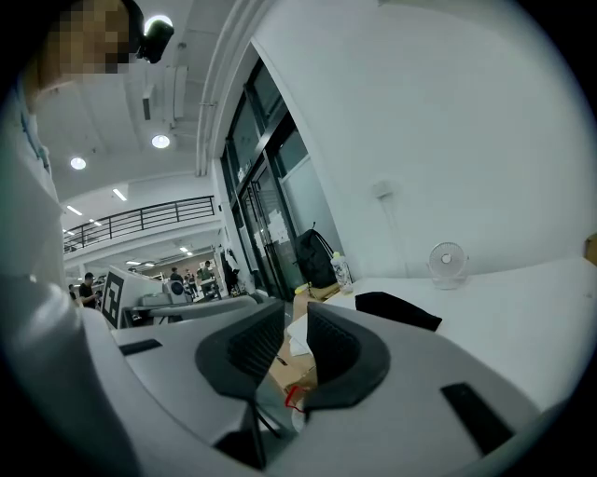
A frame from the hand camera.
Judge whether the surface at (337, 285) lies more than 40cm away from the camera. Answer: Yes
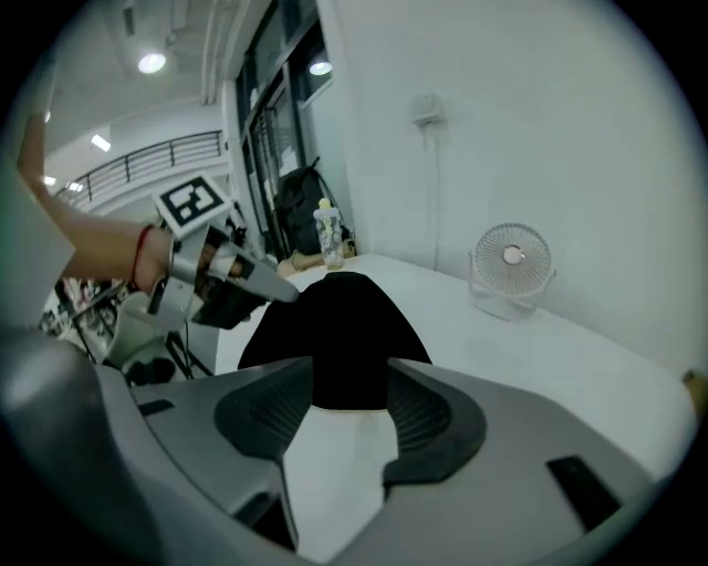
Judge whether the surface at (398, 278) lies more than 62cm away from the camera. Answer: No
